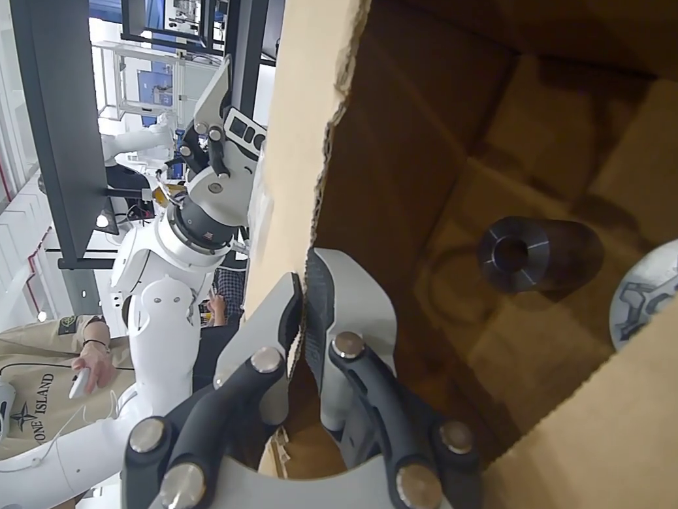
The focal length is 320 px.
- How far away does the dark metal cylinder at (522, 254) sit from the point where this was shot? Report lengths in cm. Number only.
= 16.2
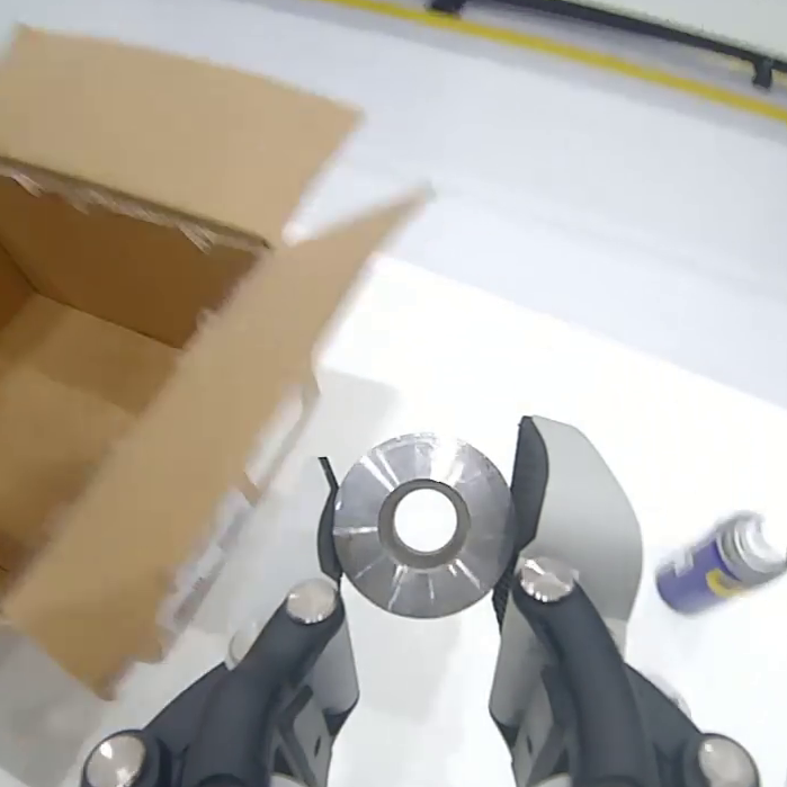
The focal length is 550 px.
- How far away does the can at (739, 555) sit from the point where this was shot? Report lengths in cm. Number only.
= 30.2
